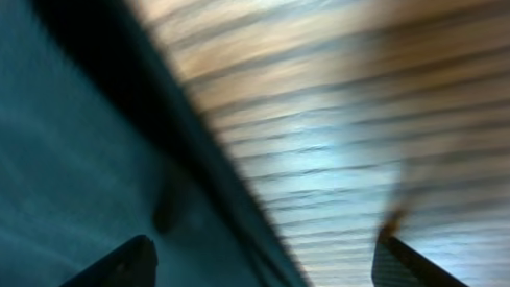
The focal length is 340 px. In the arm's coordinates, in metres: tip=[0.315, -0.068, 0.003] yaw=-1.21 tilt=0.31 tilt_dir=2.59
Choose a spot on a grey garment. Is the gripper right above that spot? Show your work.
Grey garment: at (50, 173)
Where the gripper would land: (273, 222)
Gap right in the picture: about -0.076 m
Gap up in the picture: about 0.005 m
Picture right, in the arm's axes = (cos(yaw), sin(yaw)) = (cos(-1.21), sin(-1.21)) = (0.353, -0.936)
Picture up, in the arm's axes = (-sin(yaw), cos(yaw)) = (0.936, 0.353)
Move = gap right * picture right + gap up * picture up = -0.076 * (0.353, -0.936) + 0.005 * (0.936, 0.353) = (-0.022, 0.073) m
New position = tip + move = (0.315, -0.068) + (-0.022, 0.073) = (0.293, 0.005) m
Distance to move = sqrt((-0.022)^2 + 0.073^2) = 0.076 m
Lined up (within 0.02 m)? 0.076 >= 0.02, so no
